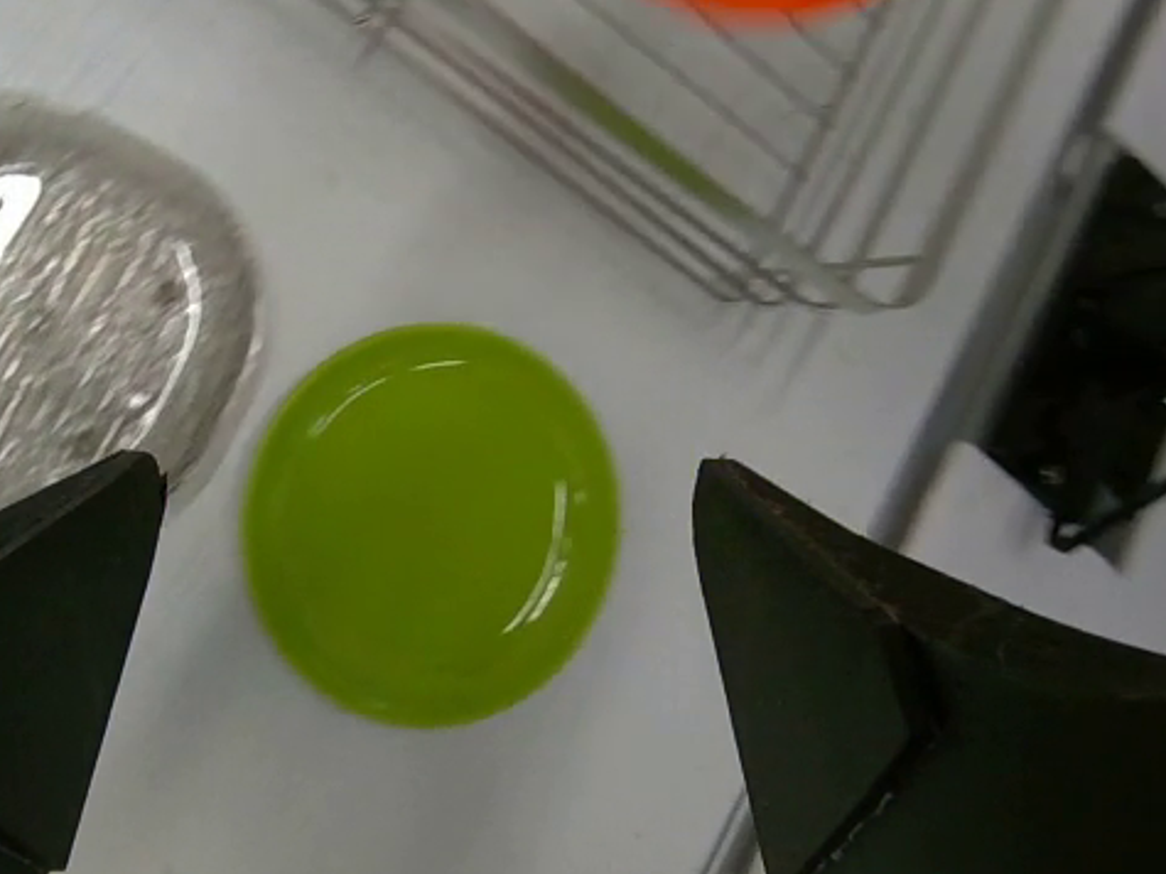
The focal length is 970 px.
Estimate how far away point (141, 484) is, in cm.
14.4
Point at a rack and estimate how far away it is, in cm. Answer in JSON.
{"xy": [781, 158], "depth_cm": 45.4}
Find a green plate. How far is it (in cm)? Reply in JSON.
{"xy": [433, 482], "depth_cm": 37.9}
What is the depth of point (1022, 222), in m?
0.50
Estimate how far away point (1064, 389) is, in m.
0.49
